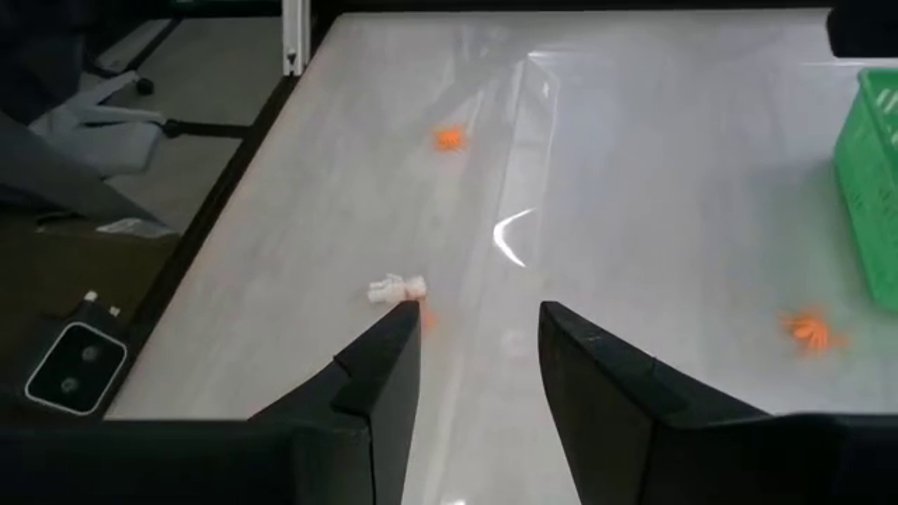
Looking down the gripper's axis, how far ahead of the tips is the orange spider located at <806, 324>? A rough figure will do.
5 inches

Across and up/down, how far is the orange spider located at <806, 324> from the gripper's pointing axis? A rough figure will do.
right 7 inches; down 3 inches

